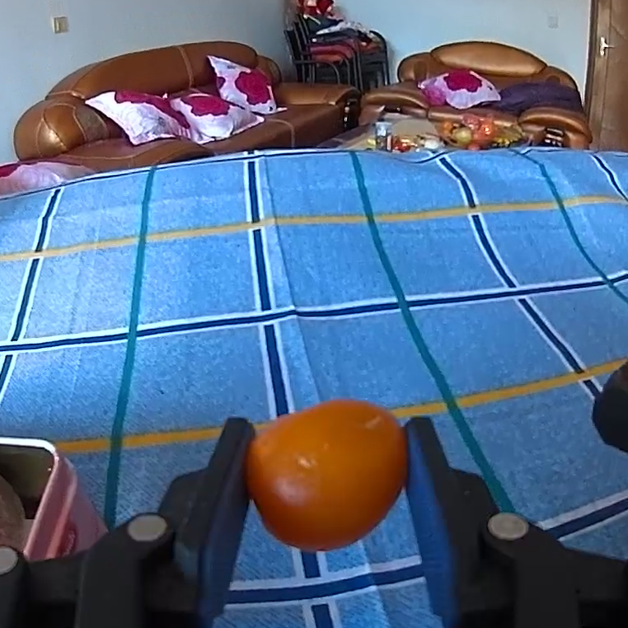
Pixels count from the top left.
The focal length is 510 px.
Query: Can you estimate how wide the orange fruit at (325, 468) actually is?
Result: 0.035m.
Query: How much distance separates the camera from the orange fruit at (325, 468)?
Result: 0.097m.
